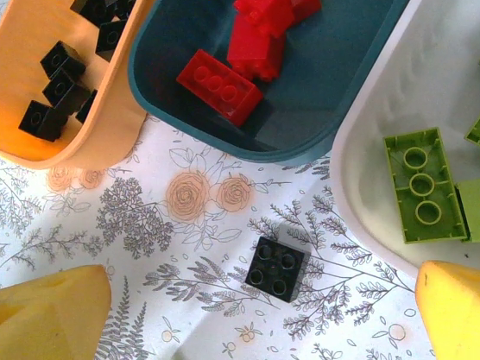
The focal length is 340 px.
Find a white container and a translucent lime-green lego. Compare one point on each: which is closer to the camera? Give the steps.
White container: at (426, 83), depth ≈ 22.3 cm
Translucent lime-green lego: at (418, 165), depth ≈ 19.9 cm
Compare the depths: 19.9 < 22.3
Answer: translucent lime-green lego
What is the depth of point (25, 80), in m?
0.334
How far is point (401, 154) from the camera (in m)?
0.206
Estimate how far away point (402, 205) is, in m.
0.195
